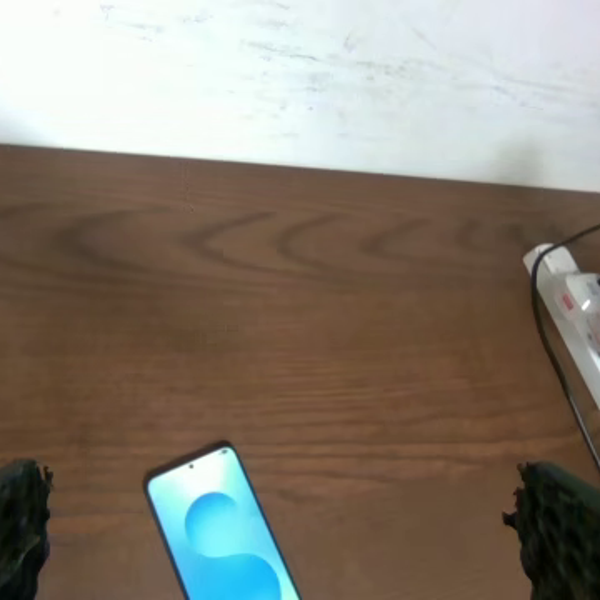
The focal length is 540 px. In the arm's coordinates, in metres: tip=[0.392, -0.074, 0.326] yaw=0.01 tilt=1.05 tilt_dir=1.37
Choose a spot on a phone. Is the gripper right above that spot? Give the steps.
Phone: at (222, 549)
Where the gripper would land: (103, 594)
Error right in the image: about 0.077 m
Error up in the image: about 0.032 m
Image right, in the arm's axes = (cos(yaw), sin(yaw)) = (cos(0.01), sin(0.01)) = (1.000, 0.010)
Image up, in the arm's axes = (-sin(yaw), cos(yaw)) = (-0.010, 1.000)
Move = error right * image right + error up * image up = 0.077 * (1.000, 0.010) + 0.032 * (-0.010, 1.000) = (0.077, 0.033) m
New position = tip + move = (0.392, -0.074) + (0.077, 0.033) = (0.469, -0.041) m
Distance to move = sqrt(0.077^2 + 0.033^2) = 0.084 m
Lined up (within 0.02 m)? 0.084 >= 0.02, so no
